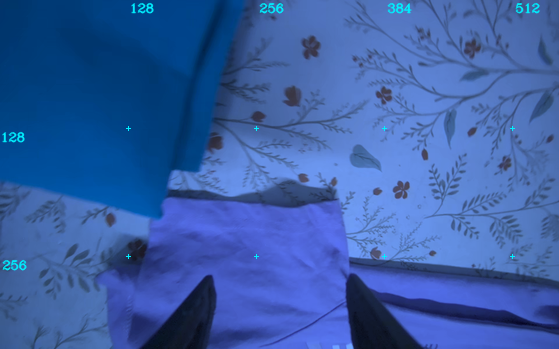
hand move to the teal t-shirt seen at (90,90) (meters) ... left: 0.084 / up: 0.080 / forward: 0.035
